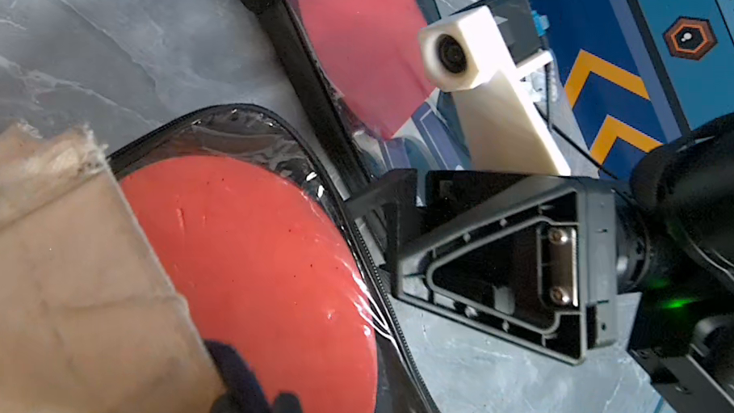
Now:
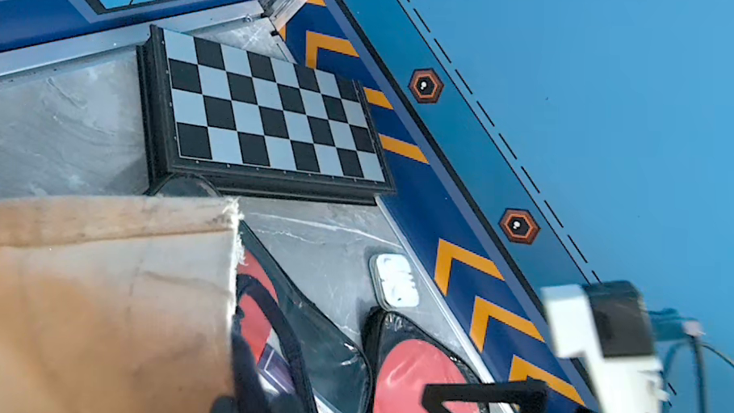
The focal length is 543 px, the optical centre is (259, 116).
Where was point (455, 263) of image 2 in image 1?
[593, 78]
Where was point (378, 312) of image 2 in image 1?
hidden
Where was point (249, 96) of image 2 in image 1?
out of view
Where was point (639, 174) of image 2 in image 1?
out of view
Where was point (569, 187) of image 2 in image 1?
out of view
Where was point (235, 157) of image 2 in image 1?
out of view
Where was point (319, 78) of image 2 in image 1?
out of view
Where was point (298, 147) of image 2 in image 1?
out of view
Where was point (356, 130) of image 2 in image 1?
out of view
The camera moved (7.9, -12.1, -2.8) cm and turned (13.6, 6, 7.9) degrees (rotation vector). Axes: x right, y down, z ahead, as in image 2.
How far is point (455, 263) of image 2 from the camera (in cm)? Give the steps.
Same point in image 1: (593, 78)
Lens distortion: small, but non-square pixels can throw off triangulation
Depth ~ 74.8 cm
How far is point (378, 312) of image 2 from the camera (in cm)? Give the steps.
Same point in image 1: hidden, so can't triangulate
Depth ~ 60.3 cm
